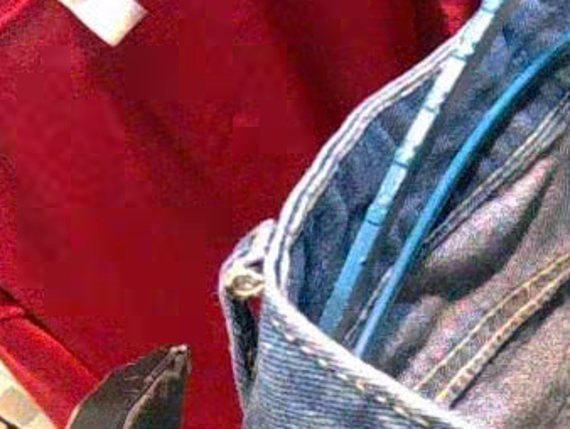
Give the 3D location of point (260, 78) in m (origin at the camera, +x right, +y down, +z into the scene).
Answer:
(-0.014, -0.083, 0.437)

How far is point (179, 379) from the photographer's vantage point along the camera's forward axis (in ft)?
0.346

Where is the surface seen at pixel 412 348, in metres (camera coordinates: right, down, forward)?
(0.030, 0.032, 0.158)

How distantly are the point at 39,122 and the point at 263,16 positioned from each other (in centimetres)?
14.3

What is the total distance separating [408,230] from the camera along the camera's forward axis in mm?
153

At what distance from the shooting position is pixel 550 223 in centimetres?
17.3

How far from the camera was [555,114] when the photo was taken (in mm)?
175

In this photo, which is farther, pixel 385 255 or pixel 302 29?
pixel 302 29

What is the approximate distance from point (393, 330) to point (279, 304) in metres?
0.052

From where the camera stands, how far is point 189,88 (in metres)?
0.421

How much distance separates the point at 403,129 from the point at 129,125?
0.287 meters

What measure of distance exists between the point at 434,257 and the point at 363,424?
64 mm

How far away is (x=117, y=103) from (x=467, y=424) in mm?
344

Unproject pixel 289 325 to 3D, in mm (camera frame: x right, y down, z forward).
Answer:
(1, 18, 109)

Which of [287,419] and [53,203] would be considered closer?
[287,419]

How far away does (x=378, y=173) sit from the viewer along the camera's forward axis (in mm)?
150

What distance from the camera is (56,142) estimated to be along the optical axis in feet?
1.321

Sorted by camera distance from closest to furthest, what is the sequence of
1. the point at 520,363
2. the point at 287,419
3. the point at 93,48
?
the point at 287,419 → the point at 520,363 → the point at 93,48

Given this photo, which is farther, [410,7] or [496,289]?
[410,7]

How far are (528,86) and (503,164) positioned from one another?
2.2 cm

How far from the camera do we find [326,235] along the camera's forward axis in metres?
0.139

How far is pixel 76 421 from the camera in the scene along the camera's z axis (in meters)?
0.088

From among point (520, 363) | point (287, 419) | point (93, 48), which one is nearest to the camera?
point (287, 419)
